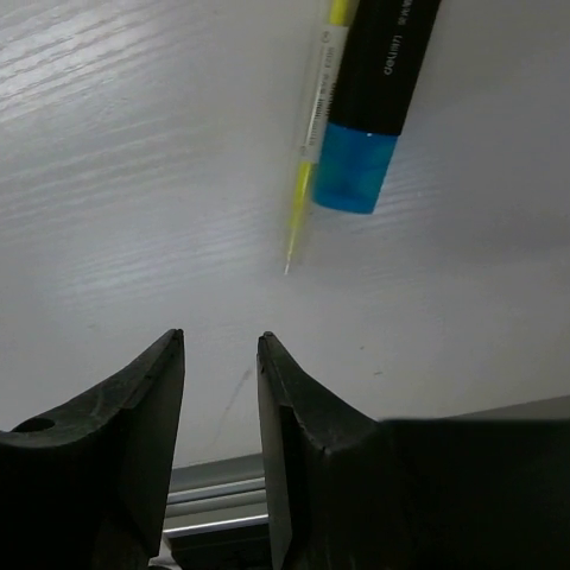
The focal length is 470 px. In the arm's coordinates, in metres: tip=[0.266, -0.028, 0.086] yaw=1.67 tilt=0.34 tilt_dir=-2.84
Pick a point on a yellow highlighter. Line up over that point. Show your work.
Yellow highlighter: at (334, 32)
Going straight down, the gripper lands at: (237, 241)
Gap right in the picture ~ 0.034 m
Gap up in the picture ~ 0.085 m
Picture right, in the arm's axes = (cos(yaw), sin(yaw)) = (cos(1.67), sin(1.67)) = (-0.099, 0.995)
Picture up, in the arm's axes = (-sin(yaw), cos(yaw)) = (-0.995, -0.099)
Move = gap right * picture right + gap up * picture up = 0.034 * (-0.099, 0.995) + 0.085 * (-0.995, -0.099) = (-0.088, 0.025) m
New position = tip + move = (0.266, -0.028) + (-0.088, 0.025) = (0.178, -0.003) m
Length of the move = sqrt((-0.088)**2 + 0.025**2) = 0.091 m
Already lined up (within 0.02 m)? 0.091 >= 0.02, so no
